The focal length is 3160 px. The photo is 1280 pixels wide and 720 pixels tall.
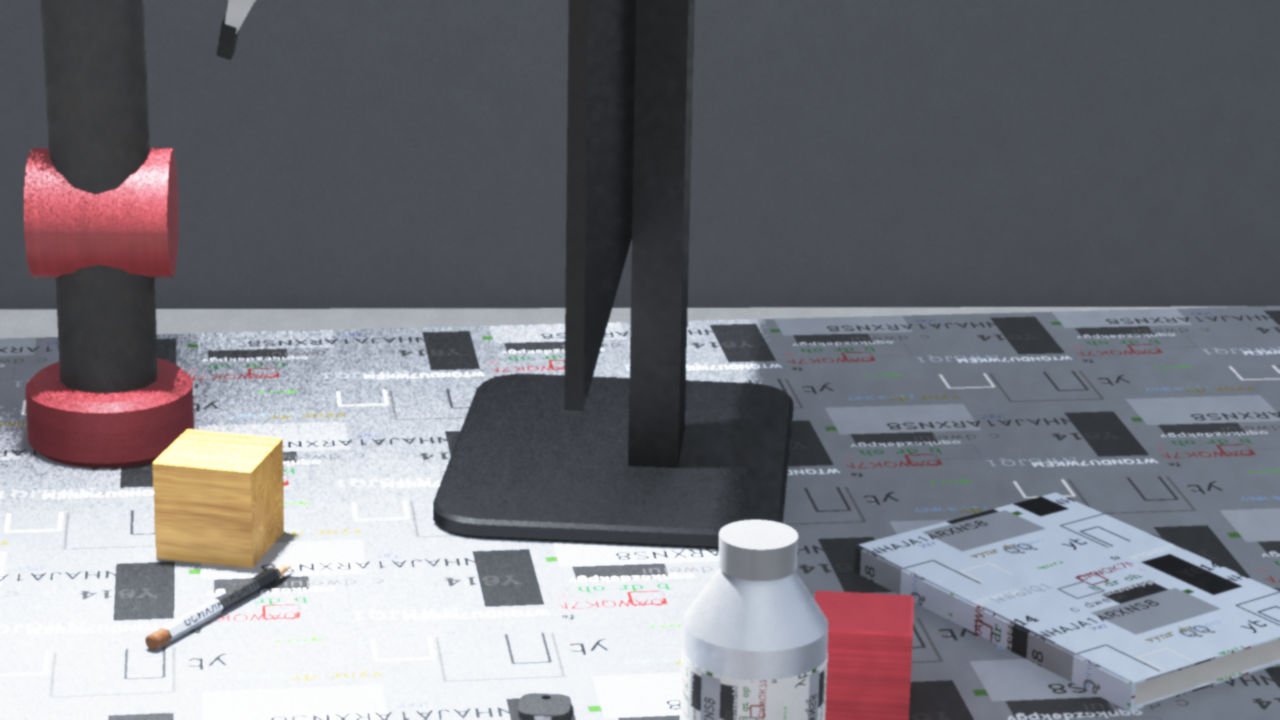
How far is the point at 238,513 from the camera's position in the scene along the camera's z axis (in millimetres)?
1465

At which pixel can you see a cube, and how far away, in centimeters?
(218,498), 146.4 centimeters

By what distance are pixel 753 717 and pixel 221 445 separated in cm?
39.0

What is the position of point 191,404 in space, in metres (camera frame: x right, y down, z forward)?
(-0.230, 0.023, 1.619)

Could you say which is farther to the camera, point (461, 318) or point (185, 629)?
point (461, 318)

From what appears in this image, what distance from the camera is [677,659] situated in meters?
1.382

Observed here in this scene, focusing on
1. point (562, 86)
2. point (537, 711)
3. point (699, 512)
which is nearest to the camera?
point (537, 711)

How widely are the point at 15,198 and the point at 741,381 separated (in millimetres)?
2487

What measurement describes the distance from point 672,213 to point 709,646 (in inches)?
15.16

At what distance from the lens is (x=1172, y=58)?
161.38 inches

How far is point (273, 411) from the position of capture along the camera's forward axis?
5.504 feet

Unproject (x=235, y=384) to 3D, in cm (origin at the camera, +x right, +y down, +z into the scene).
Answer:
(-22.0, 1.3, 171.8)

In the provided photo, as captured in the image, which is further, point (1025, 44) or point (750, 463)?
point (1025, 44)

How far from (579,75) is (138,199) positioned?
1.193 feet

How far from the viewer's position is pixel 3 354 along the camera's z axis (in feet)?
5.771

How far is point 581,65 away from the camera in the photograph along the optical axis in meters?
1.273

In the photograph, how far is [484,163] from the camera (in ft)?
13.405

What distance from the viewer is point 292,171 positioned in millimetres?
4073

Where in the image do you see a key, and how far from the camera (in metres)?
[544,706], 1.326 metres
